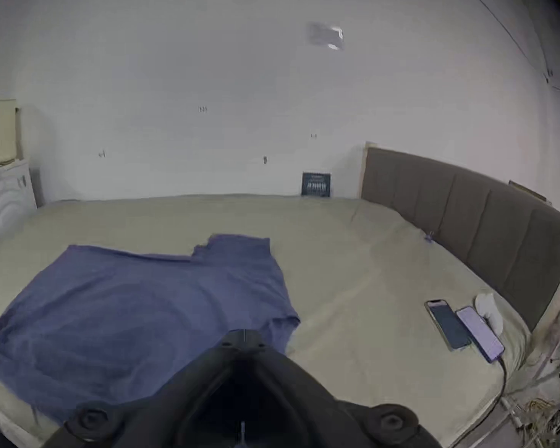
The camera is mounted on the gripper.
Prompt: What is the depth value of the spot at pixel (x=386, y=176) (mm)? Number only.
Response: 997

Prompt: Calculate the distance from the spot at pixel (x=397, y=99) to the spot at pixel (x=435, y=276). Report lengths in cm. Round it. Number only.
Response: 121

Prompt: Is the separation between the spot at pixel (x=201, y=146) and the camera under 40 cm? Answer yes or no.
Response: No.

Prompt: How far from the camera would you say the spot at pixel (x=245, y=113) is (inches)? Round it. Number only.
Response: 42

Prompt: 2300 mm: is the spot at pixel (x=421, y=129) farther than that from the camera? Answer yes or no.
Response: No.

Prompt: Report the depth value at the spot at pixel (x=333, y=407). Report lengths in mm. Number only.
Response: 49

